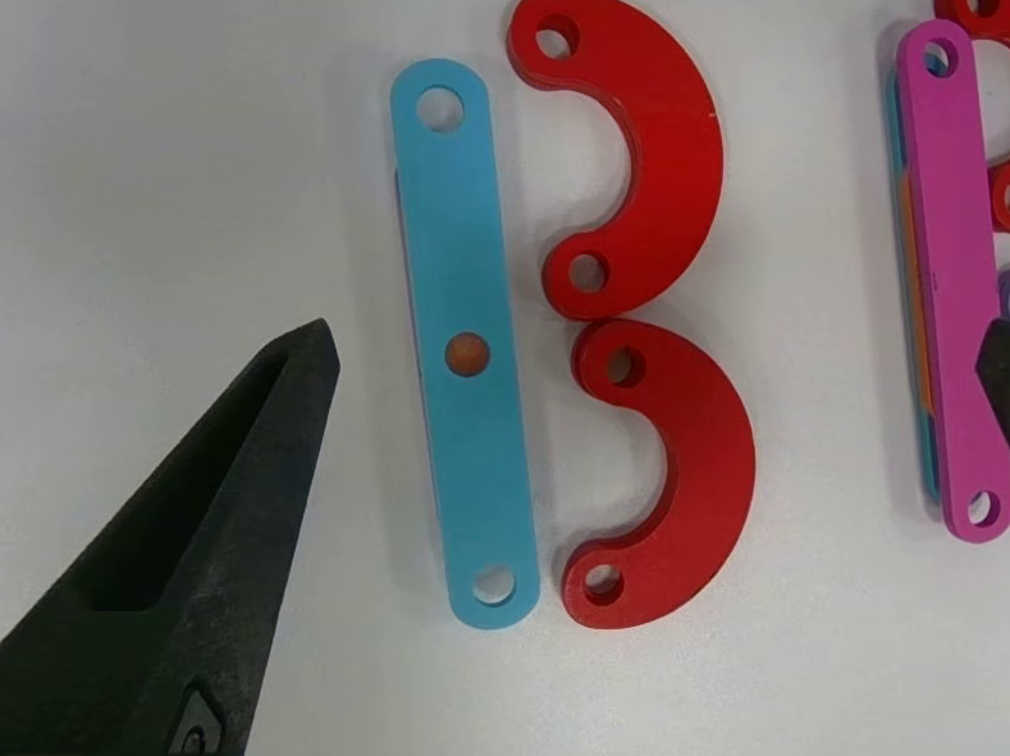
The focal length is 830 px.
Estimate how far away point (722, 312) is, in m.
0.201
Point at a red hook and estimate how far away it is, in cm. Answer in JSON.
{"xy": [627, 65], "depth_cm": 18.2}
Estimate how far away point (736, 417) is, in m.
0.196
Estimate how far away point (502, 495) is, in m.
0.179
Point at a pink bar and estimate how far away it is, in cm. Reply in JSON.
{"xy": [935, 97], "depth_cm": 19.9}
